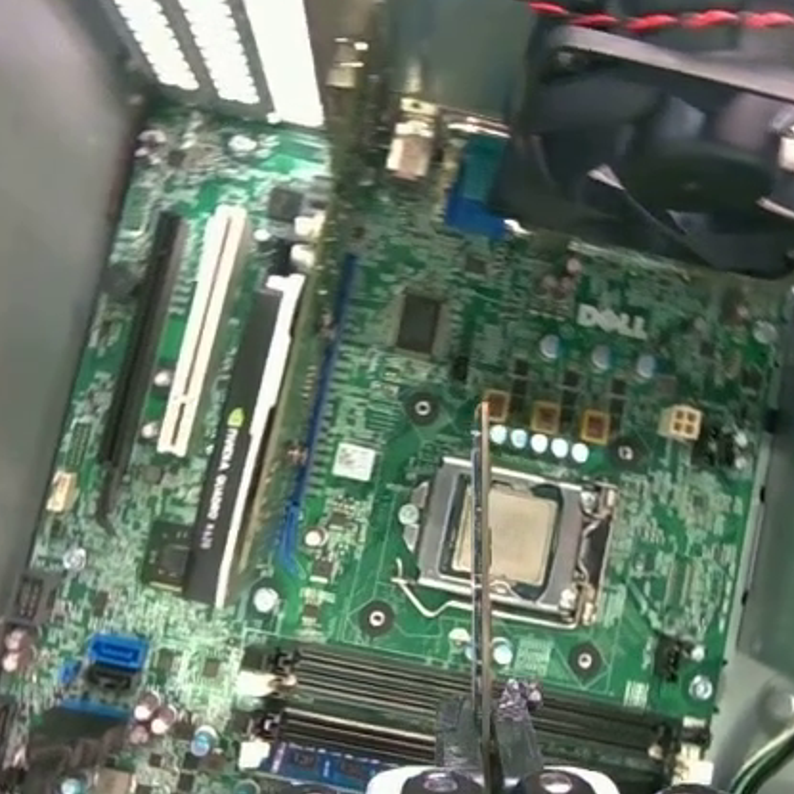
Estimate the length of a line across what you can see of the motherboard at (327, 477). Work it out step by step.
True span ≈ 24.6 cm
Edges: (63, 432), (746, 550)
Span in pixels = √((746 − 63)² + (550 − 432)²) = 693 px
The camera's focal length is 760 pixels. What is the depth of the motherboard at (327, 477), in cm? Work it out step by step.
Distance from the camera = focal length × true span / span in pixels = 760 × 24.6 / 693 = 27.0 cm
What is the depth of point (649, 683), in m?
0.268
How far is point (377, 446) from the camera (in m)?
0.268
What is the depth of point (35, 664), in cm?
25.2
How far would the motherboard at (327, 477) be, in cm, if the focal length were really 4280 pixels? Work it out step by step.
Distance from the camera = focal length × true span / span in pixels = 4280 × 24.6 / 693 = 151.9 cm
